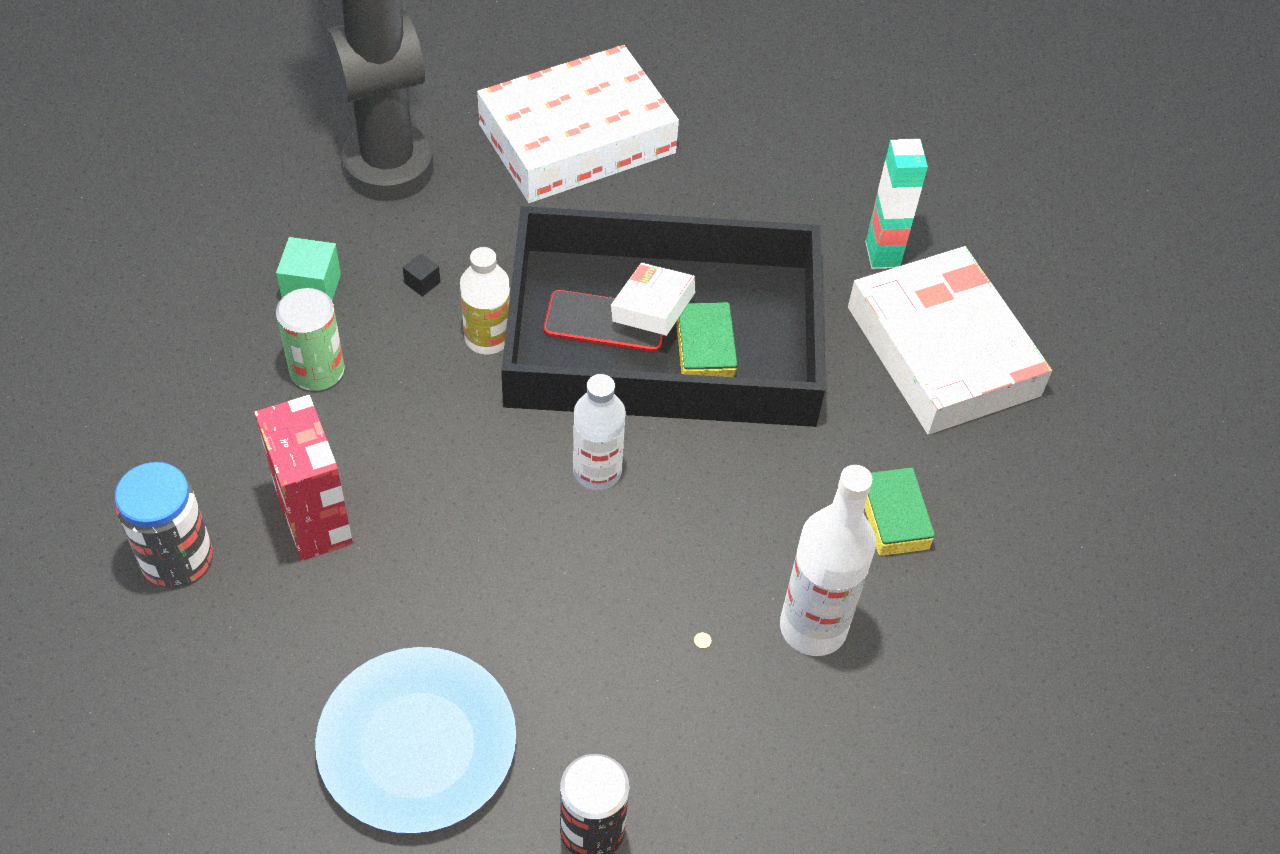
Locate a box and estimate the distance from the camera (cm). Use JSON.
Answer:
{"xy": [305, 477], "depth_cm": 165.3}

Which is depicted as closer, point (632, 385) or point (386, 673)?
point (386, 673)

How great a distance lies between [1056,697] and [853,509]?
1.243 ft

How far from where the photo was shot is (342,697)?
1661 millimetres

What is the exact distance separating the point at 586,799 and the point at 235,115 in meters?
1.144

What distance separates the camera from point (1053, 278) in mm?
2066

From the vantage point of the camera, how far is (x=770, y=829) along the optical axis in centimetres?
162.0

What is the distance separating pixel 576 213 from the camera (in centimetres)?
199.2

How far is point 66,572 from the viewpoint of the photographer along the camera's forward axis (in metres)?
1.753

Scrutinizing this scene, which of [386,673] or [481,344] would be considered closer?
[386,673]

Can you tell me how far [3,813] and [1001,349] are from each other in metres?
1.231

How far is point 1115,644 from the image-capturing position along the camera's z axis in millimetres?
1761

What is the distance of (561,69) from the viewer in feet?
7.078

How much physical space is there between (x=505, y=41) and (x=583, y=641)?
96.9cm

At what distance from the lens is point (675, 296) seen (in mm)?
1931

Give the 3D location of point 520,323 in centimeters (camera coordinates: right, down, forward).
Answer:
(-14.9, -12.9, 196.8)

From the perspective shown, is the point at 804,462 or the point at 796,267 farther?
the point at 796,267

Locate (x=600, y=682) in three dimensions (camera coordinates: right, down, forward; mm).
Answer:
(-43, 276, 1706)
